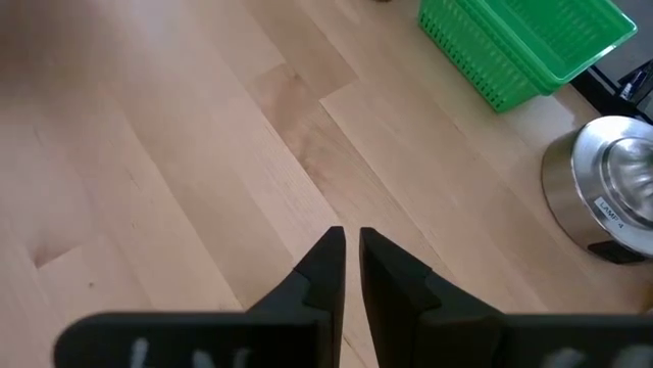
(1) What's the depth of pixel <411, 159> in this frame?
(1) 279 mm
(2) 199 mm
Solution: 1
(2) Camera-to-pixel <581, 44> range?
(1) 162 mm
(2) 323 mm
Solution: 2
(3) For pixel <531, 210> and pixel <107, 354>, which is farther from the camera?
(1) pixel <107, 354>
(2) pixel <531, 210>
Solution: 2
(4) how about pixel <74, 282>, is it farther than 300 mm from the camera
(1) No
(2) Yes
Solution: 1
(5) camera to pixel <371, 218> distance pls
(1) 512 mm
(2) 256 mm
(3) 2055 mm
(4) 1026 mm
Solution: 2
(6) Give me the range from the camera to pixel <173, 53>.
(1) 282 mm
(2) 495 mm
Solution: 1
